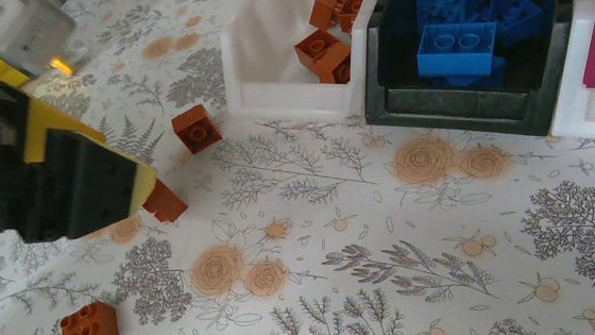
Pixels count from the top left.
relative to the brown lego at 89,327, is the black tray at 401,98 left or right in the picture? Right.
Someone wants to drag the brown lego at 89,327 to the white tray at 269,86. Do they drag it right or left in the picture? Right.
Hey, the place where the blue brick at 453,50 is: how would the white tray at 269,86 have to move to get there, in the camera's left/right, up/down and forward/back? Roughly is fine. 130 millimetres right / 11 millimetres up / 49 millimetres back.
